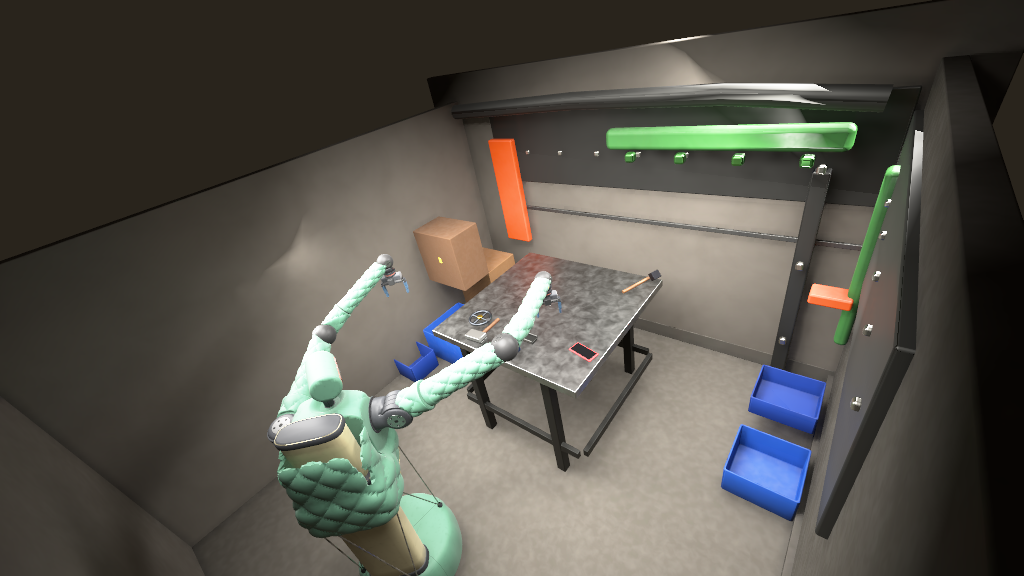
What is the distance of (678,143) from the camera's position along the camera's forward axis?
2.304 m

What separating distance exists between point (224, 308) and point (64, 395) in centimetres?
74.8

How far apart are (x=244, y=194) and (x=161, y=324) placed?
2.716 ft

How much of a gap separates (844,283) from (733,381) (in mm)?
923

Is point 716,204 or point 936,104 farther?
point 716,204

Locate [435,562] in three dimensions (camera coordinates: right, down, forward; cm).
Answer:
(-37.9, 135.8, 199.5)

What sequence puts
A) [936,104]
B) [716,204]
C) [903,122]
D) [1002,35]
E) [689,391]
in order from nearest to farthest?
1. [936,104]
2. [1002,35]
3. [903,122]
4. [716,204]
5. [689,391]

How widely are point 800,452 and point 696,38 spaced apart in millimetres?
2275

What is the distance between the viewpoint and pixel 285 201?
8.235 feet

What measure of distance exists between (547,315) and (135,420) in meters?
2.325

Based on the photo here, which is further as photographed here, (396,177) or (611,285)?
(396,177)

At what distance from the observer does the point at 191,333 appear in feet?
7.490

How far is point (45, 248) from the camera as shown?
5.892ft

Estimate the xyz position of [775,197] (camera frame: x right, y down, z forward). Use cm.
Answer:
(147.2, -50.6, 225.2)

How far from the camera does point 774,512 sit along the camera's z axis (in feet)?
6.796

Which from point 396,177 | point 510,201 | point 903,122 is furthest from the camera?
point 510,201

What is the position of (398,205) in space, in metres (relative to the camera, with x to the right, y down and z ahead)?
(-0.884, -0.643, 3.140)

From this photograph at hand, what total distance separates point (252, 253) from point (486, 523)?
211.3cm

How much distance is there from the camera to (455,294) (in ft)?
12.579

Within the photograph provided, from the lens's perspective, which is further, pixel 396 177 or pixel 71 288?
pixel 396 177

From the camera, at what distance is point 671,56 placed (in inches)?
87.61

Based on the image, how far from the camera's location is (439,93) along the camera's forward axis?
3.444 metres

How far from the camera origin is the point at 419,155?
318.8cm
